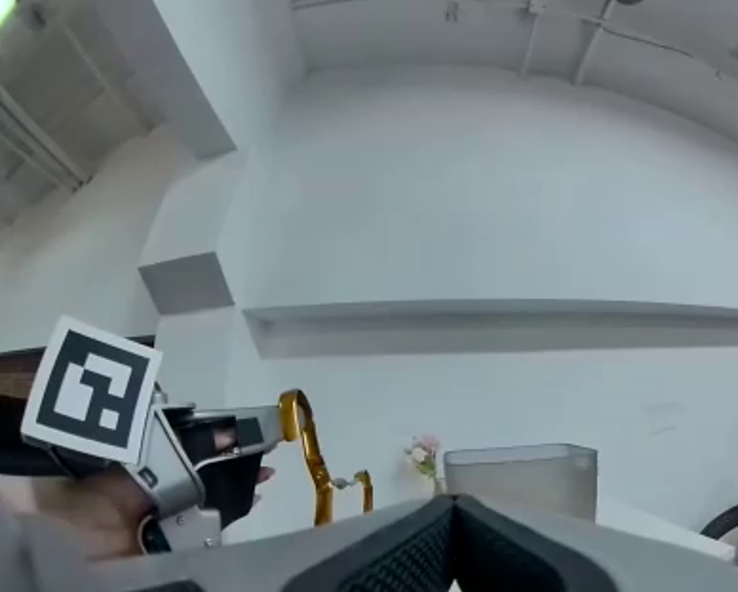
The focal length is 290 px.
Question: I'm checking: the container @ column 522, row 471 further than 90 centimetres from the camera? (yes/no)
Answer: no

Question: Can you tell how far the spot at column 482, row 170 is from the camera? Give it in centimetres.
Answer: Roughly 118.4 centimetres from the viewpoint.

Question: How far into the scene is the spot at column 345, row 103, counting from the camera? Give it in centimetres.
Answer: It's about 157.7 centimetres away.

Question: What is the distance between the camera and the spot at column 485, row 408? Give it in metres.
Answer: It's roughly 0.910 metres from the lens.

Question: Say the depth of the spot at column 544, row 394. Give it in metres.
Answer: Roughly 0.878 metres.

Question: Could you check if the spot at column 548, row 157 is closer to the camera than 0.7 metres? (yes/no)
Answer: no

